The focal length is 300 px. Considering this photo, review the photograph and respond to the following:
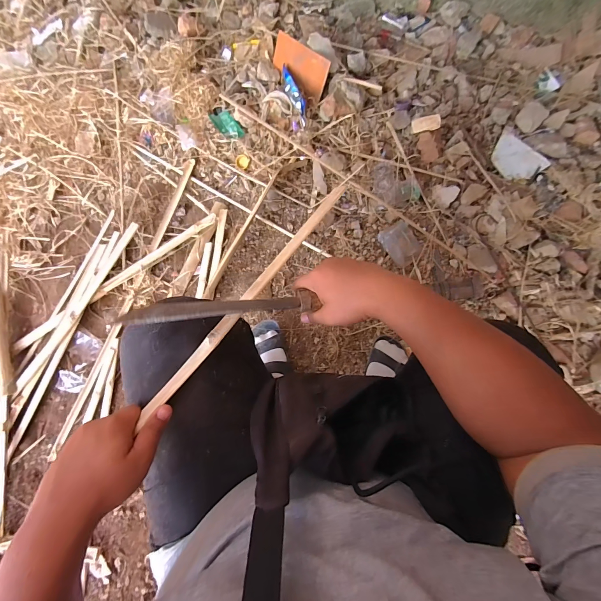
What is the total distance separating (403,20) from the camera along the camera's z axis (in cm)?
104.8

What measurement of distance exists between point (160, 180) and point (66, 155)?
0.28 meters

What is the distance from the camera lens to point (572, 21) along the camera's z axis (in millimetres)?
1009

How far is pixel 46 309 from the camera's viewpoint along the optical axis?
852 mm

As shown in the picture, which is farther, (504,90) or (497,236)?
(504,90)

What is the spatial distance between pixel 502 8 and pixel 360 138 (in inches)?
27.56

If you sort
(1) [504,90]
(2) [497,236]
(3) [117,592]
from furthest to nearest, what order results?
1. (1) [504,90]
2. (2) [497,236]
3. (3) [117,592]

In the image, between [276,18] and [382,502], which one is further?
[276,18]

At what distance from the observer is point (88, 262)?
2.838 feet

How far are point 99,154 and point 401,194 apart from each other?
0.92 metres

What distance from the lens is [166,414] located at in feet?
1.14

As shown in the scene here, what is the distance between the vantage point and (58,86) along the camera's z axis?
0.94 metres

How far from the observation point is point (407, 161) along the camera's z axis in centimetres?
89.4

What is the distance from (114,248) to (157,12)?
84.7 cm

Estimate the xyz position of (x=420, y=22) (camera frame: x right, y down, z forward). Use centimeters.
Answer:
(41.3, -95.2, 103.7)

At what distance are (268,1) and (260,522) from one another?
144.0cm

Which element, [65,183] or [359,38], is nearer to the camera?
[65,183]

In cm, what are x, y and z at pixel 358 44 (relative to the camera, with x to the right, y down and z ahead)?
(19.7, -86.6, 102.3)

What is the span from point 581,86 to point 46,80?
5.621ft

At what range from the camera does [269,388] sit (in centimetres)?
41.1

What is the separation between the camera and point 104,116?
0.93 metres

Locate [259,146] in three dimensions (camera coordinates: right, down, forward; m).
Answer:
(-0.125, -0.469, 0.921)

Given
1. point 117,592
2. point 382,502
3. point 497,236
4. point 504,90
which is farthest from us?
point 504,90
